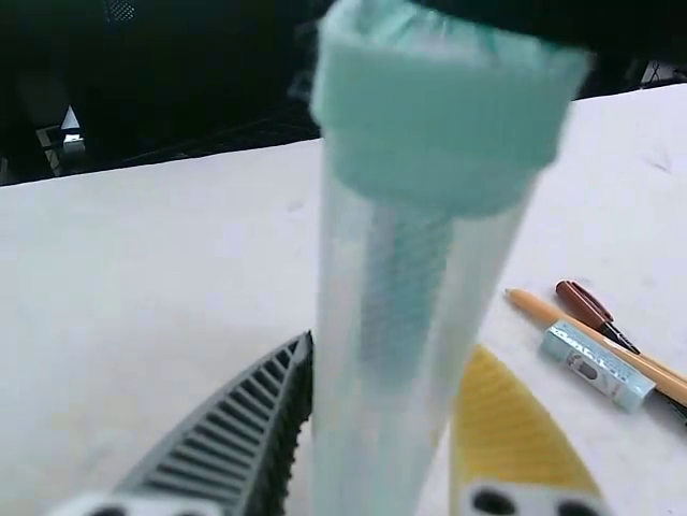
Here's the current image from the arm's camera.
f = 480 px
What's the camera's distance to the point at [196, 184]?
45.4 centimeters

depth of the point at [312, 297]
34.0 centimeters

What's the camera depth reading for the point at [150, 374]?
29.1 centimeters

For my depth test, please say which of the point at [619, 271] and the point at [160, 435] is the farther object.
The point at [619, 271]

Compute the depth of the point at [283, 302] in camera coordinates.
33.7 centimeters

